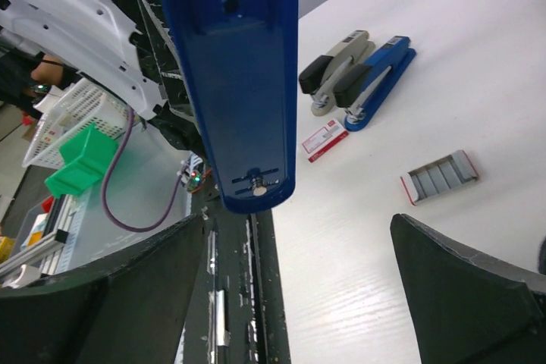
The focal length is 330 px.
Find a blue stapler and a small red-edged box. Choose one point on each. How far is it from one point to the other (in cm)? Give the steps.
Blue stapler: pixel (362, 89), depth: about 42.9 cm
Small red-edged box: pixel (331, 133), depth: about 46.9 cm
Offset in the image plane: about 6.4 cm
Depth offset = 46.9 - 42.9 = 4.0 cm
Straight-line distance = sqrt(offset in the image plane^2 + depth offset^2) = sqrt(6.4^2 + 4.0^2) = 7.5 cm
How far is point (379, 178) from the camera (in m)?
0.40
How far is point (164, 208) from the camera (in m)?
0.61
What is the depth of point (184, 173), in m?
0.62
